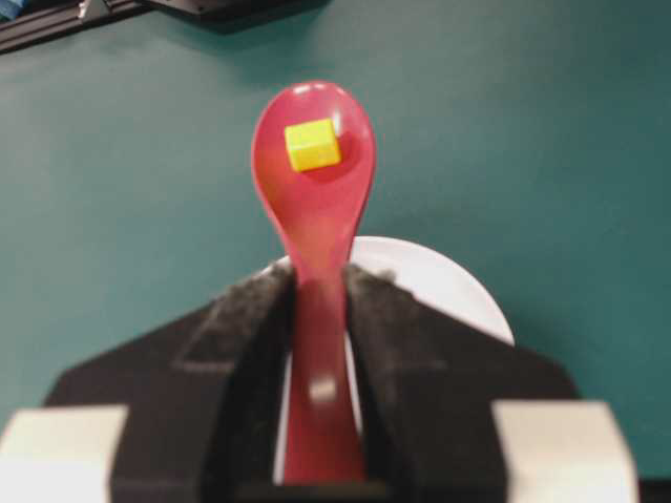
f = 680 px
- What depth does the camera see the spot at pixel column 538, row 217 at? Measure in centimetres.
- approx. 43 cm
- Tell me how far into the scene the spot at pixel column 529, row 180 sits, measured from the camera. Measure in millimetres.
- approx. 444 mm
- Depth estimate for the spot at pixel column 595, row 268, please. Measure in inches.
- approx. 16 in
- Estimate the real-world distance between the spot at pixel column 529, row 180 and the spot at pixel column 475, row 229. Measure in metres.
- approx. 0.05 m
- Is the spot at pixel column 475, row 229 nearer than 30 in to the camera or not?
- yes
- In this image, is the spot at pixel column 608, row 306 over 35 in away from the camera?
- no
